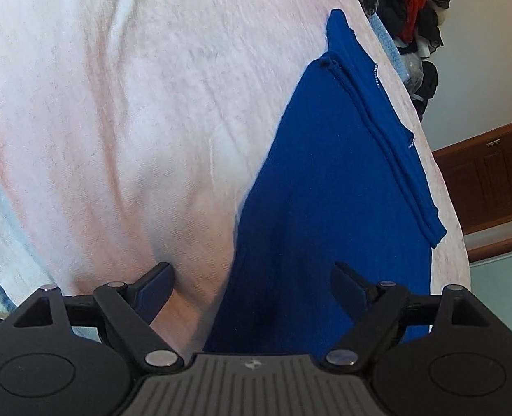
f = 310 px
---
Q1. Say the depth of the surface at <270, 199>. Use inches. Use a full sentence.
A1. The surface at <270, 199> appears at a camera distance of 8 in.

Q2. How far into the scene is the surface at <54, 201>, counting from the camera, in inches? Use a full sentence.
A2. The image puts the surface at <54, 201> at a depth of 4 in.

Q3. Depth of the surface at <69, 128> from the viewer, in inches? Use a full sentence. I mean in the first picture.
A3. Relative to the camera, the surface at <69, 128> sits at a depth of 4 in.

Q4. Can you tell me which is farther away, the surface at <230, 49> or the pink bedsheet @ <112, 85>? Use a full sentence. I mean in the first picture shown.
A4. Depth comparison of the surface at <230, 49> and the pink bedsheet @ <112, 85>: the farther is the surface at <230, 49>.

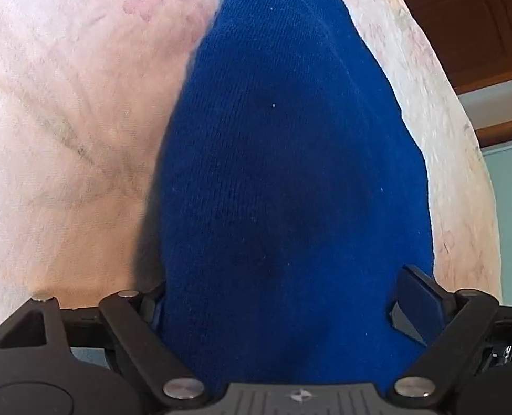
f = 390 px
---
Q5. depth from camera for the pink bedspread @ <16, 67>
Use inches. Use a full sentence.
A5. The pink bedspread @ <16, 67> is at a depth of 4 in.

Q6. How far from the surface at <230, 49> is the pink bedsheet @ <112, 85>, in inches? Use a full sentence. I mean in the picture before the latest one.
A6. As the crow flies, the pink bedsheet @ <112, 85> to the surface at <230, 49> is 4 in.

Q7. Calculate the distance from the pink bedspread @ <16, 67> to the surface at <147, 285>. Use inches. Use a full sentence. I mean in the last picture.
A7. The estimated distance from the surface at <147, 285> to the pink bedspread @ <16, 67> is 3 in.

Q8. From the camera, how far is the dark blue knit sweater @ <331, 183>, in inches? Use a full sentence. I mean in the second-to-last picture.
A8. From the lens, the dark blue knit sweater @ <331, 183> is about 10 in away.

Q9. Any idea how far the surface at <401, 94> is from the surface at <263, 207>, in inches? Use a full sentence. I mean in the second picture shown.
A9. The surface at <401, 94> and the surface at <263, 207> sit about 12 in from each other.

